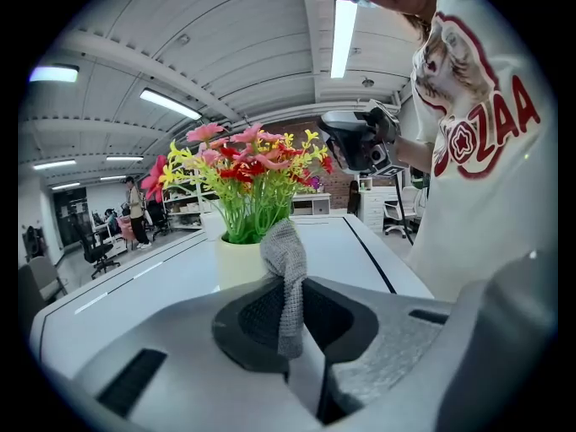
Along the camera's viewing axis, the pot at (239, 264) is 113 millimeters out.
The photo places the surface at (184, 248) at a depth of 302 millimeters.
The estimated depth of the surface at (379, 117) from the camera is 175 millimeters.
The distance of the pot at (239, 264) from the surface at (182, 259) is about 245 millimeters.
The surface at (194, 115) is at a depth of 1707 millimeters.
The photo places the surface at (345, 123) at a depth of 173 millimeters.
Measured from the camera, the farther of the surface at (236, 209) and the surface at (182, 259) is the surface at (182, 259).
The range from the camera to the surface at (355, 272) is 170 millimeters.
